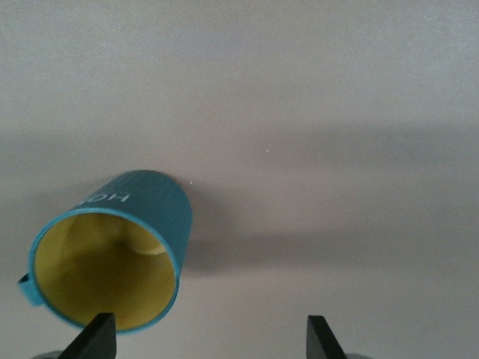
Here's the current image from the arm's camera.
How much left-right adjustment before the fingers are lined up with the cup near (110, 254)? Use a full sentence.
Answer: Laterally, the cup near (110, 254) lies away from the gripper tips by 8.9 cm to the left.
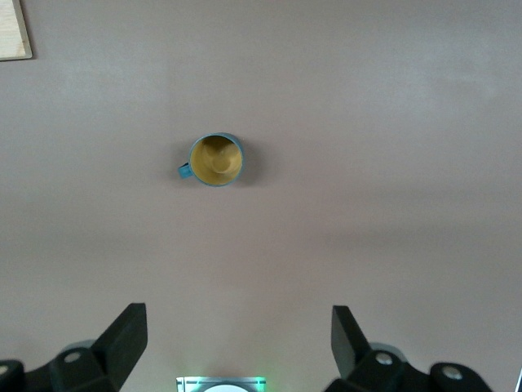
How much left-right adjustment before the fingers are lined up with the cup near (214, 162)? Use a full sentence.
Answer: Laterally, the cup near (214, 162) lies away from the gripper tips by 7.2 cm to the left.
